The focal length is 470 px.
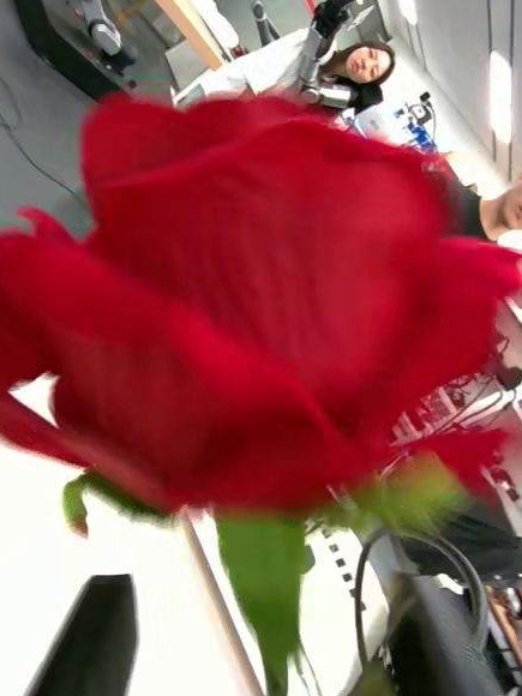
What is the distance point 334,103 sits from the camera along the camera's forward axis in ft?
7.213

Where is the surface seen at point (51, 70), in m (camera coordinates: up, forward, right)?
(1.632, 2.760, -1.231)

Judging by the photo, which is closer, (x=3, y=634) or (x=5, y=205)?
(x=3, y=634)

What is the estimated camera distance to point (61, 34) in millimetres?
2664

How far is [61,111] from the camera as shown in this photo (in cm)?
263.3

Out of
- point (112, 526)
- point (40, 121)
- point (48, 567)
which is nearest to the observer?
point (48, 567)

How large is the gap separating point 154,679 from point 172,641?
45 millimetres

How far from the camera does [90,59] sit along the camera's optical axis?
286.8cm

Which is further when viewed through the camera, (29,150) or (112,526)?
(29,150)

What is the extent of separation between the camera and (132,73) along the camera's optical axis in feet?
11.901

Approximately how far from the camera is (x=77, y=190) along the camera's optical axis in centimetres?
234.0

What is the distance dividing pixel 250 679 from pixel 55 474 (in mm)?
344

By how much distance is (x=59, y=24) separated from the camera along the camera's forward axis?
270.5 centimetres

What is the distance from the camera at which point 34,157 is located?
2.167m

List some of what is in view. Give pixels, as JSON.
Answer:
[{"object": "bloom", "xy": [256, 330]}]

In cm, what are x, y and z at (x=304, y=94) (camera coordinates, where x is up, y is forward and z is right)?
(116.5, 215.8, 19.8)

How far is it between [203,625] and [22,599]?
9.19 inches

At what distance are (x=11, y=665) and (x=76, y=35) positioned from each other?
3.436 meters
